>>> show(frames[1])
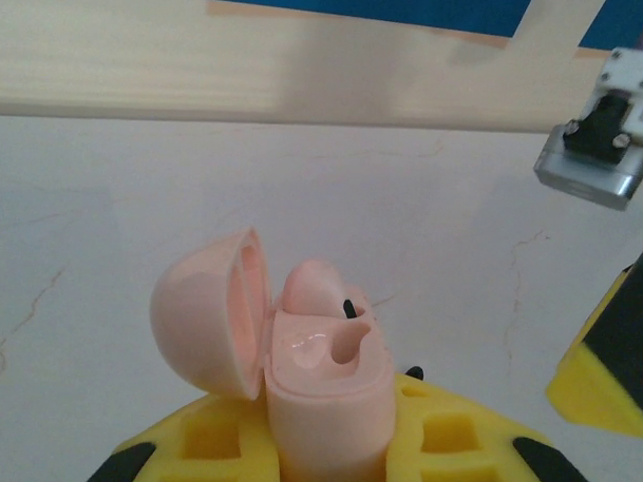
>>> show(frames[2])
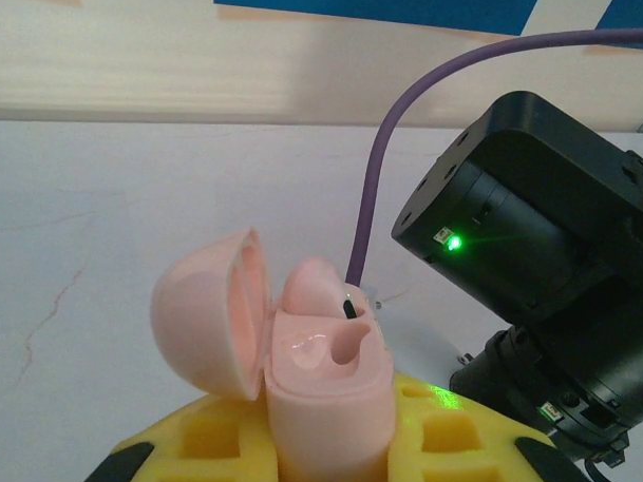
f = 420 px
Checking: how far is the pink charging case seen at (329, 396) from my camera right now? 5.7 cm
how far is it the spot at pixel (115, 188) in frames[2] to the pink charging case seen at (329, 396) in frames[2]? 40.9 cm
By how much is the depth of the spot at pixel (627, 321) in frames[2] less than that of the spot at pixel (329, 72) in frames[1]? 39.6 cm
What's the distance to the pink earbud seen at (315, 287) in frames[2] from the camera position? 7.9 cm
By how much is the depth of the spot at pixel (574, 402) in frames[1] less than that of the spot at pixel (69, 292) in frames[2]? 16.4 cm
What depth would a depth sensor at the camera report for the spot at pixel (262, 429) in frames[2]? 6.6 cm
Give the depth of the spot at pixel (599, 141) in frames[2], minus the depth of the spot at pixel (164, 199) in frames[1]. -25.7 cm
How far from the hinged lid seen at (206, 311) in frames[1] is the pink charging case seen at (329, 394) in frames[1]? 2.1 cm
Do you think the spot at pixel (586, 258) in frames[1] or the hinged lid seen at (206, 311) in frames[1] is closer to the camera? the hinged lid seen at (206, 311) in frames[1]
